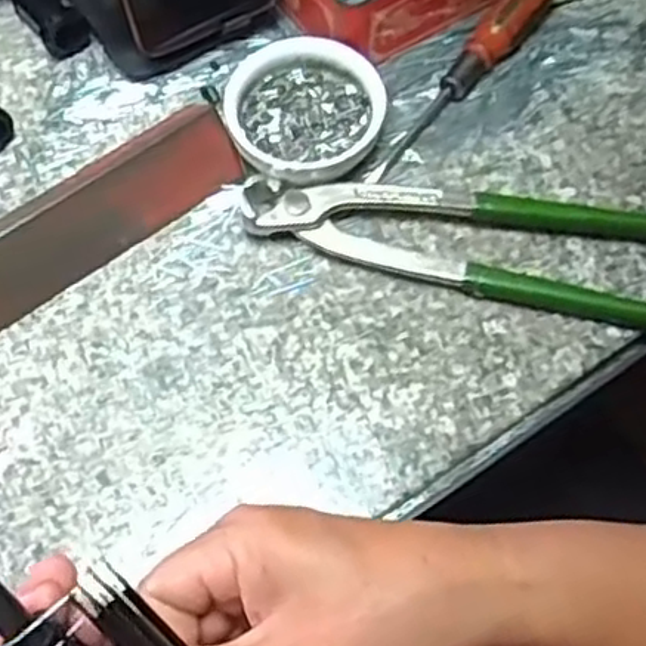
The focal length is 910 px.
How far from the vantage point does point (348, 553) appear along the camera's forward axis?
0.281 meters

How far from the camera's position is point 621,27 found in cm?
47.7

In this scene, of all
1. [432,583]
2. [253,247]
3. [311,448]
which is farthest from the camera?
[253,247]

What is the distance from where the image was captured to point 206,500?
0.365 metres

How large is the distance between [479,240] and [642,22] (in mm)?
160

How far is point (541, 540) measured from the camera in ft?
0.969

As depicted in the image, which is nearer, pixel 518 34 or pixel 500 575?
pixel 500 575

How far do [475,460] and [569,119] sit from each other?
18.1 centimetres

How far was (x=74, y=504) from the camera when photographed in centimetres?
36.4

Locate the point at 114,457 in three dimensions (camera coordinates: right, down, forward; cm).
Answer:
(-8.6, 5.5, 37.3)

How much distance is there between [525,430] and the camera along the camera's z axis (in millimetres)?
387

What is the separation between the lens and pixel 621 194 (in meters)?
0.433

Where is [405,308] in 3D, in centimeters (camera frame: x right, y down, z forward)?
(3.6, -0.7, 40.4)

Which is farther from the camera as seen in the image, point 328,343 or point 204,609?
point 328,343

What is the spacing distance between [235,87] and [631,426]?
0.680 metres

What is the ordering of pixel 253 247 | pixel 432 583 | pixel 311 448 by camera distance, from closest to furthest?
pixel 432 583
pixel 311 448
pixel 253 247

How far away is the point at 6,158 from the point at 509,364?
0.839 feet

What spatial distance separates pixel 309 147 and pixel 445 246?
0.078 metres

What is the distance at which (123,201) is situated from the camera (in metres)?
0.407

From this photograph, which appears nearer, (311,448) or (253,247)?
(311,448)

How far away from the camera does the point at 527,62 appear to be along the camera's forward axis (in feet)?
1.519

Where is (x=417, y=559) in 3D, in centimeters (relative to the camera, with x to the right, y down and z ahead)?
(2.9, 7.2, 28.1)

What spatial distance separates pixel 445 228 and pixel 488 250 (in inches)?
0.86
